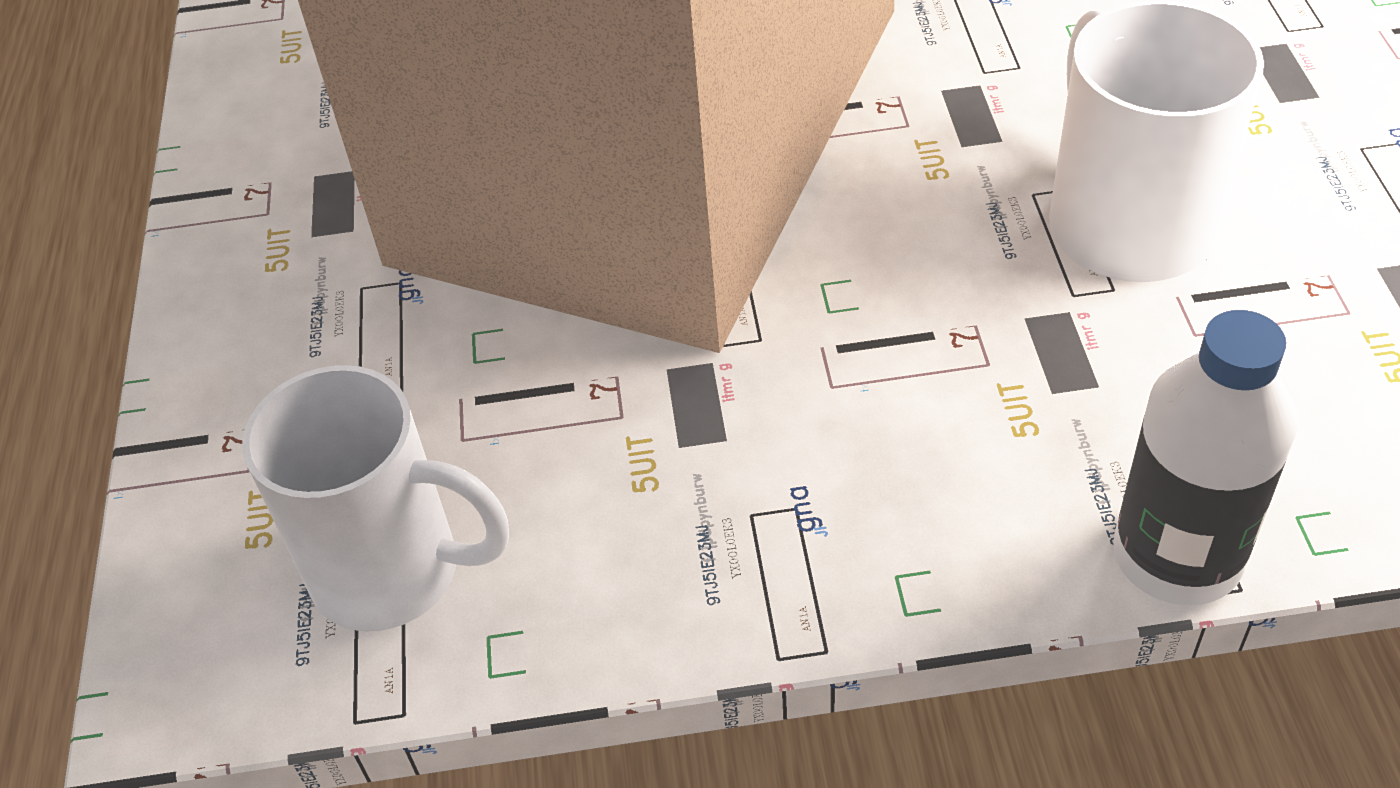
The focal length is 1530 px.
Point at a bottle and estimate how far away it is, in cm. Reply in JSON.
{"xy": [1207, 463], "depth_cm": 60.1}
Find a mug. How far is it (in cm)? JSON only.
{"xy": [375, 521], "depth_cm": 63.8}
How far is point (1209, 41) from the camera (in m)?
0.773
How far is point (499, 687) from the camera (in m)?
0.672
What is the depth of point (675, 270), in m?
0.752
